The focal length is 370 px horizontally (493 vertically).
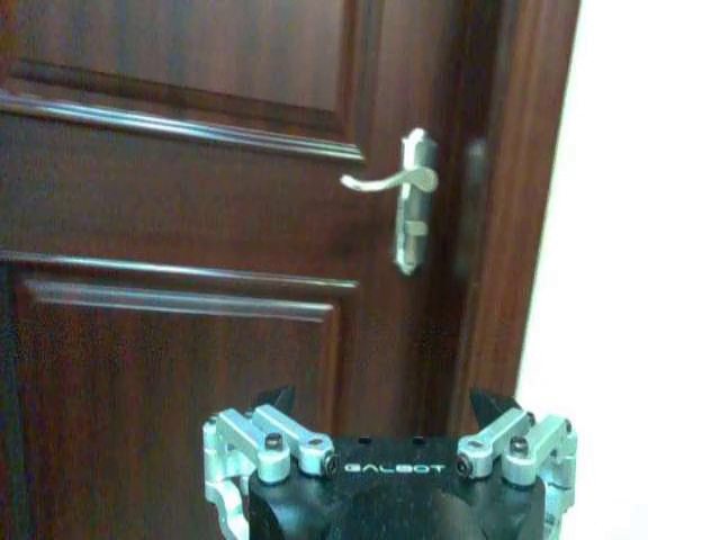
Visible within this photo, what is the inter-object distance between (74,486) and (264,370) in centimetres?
29.0

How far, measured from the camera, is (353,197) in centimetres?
49.0

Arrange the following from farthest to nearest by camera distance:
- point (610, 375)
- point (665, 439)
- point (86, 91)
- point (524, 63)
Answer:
1. point (665, 439)
2. point (610, 375)
3. point (86, 91)
4. point (524, 63)

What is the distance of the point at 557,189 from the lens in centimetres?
43.1

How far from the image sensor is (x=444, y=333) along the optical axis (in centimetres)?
48.5

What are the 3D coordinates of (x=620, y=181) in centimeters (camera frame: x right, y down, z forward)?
(31.0, -8.6, 44.2)

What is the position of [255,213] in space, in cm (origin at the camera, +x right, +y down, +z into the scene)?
(-14.3, -6.1, 47.4)

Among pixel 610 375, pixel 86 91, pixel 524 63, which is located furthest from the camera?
pixel 610 375

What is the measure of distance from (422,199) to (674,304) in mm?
355

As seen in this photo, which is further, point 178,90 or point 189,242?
point 189,242

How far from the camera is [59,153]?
0.426 meters

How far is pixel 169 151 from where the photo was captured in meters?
0.444

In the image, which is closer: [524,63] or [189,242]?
[524,63]

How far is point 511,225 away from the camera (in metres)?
0.407

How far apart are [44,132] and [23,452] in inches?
12.62

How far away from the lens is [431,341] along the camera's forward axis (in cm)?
52.2

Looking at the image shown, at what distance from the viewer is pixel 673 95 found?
0.433 m

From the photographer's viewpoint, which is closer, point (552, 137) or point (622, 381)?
point (552, 137)

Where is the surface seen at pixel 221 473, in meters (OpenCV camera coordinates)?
(-0.060, 0.062, 0.152)

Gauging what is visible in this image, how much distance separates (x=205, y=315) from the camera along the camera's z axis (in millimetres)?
488

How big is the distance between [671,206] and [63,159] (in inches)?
29.36

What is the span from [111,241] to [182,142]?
0.130 metres

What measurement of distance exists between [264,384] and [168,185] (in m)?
0.235
